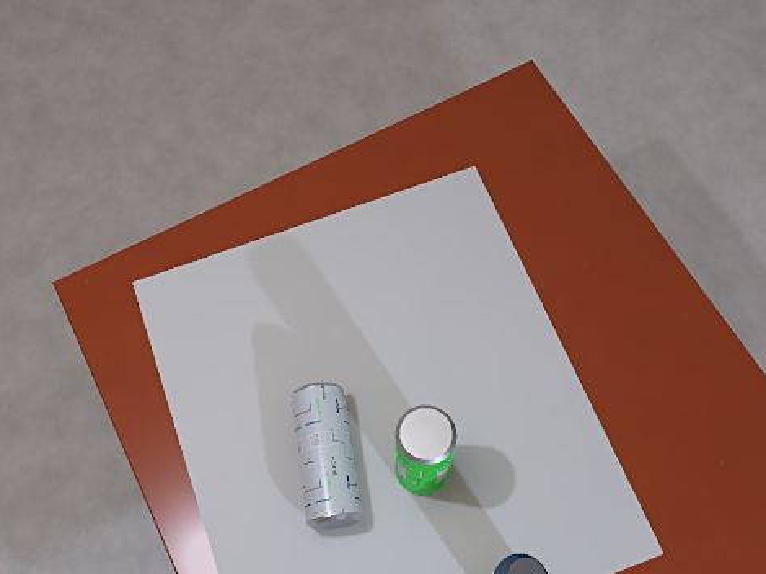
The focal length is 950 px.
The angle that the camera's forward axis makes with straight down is 24 deg.
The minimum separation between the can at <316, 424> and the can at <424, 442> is 4 cm.
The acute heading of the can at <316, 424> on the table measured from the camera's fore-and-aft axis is 8 deg.
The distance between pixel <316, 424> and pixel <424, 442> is 13 cm.
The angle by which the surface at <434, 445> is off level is 1 deg.
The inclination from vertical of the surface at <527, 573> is 90 deg.
